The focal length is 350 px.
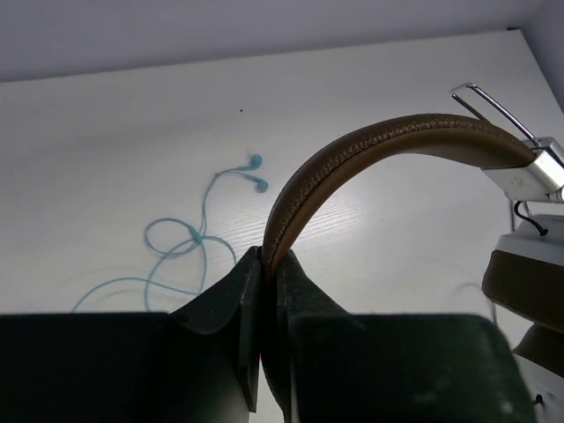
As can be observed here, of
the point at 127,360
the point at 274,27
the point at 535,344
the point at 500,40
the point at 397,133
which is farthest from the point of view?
the point at 500,40

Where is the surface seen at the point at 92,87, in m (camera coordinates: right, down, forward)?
(-0.261, -0.174, 0.462)

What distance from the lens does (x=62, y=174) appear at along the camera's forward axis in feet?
1.392

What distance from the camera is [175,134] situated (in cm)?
47.0

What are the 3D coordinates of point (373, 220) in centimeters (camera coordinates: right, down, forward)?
(12.8, 0.6, 49.7)

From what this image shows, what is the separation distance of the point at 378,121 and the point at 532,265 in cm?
43.6

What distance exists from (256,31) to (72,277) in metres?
0.406

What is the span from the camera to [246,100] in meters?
0.506

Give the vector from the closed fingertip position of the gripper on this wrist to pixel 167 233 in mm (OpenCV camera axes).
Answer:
(-141, 5, 284)

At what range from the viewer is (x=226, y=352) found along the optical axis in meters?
0.055

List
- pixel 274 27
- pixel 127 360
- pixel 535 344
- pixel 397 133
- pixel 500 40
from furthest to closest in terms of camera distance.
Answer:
pixel 500 40
pixel 274 27
pixel 535 344
pixel 397 133
pixel 127 360

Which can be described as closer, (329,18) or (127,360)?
(127,360)

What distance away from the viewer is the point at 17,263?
1.277 feet

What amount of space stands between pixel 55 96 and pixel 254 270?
479 millimetres

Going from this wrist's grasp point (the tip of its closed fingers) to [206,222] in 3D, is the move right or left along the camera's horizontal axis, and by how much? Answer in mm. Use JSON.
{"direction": "left", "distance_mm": 95}

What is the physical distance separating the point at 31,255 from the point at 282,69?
423mm

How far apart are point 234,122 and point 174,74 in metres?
0.112

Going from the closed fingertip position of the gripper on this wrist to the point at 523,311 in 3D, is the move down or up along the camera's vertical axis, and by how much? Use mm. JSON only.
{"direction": "down", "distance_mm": 26}

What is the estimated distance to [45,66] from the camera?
0.441 m

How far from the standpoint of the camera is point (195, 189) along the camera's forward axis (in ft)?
1.491

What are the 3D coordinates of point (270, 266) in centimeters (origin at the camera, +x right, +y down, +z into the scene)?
(-0.5, 1.8, 12.1)

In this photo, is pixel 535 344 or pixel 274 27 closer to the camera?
pixel 535 344

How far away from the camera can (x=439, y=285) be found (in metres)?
0.491

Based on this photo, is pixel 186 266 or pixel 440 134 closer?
pixel 440 134

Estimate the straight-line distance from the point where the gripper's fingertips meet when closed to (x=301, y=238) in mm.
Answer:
320

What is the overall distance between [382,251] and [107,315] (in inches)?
18.90

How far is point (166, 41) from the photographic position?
462 millimetres
